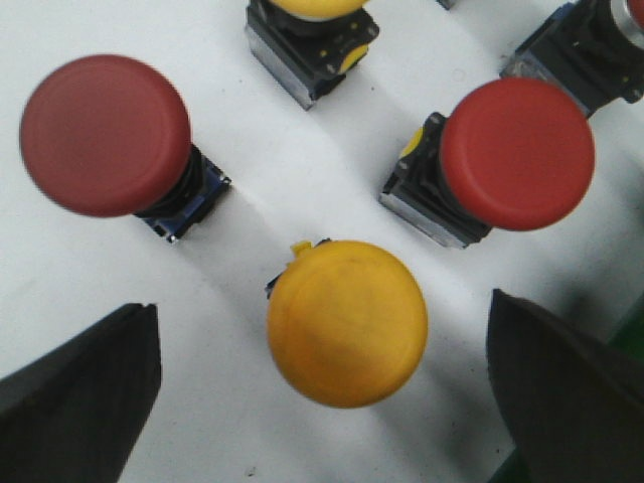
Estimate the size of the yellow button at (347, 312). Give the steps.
True size ≈ 3.8 cm
Edges: (347, 242), (347, 407)
Size in pixels = 407 - 242 = 165 px
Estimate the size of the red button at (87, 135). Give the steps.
True size ≈ 3.7 cm
Edges: (20, 135), (189, 135)
Size in pixels = 189 - 20 = 169 px
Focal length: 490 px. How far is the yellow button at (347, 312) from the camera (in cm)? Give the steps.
Depth = focal length × true size / size in pixels = 490 × 3.8 / 165 = 11.3 cm
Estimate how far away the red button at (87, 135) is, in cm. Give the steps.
Depth = focal length × true size / size in pixels = 490 × 3.7 / 169 = 10.7 cm
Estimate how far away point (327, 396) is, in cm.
11.3
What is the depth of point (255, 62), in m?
0.195
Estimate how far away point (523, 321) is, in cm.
9.4
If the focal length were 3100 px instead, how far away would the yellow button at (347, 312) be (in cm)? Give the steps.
Depth = focal length × true size / size in pixels = 3100 × 3.8 / 165 = 71.4 cm
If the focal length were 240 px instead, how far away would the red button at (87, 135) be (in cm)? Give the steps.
Depth = focal length × true size / size in pixels = 240 × 3.7 / 169 = 5.3 cm
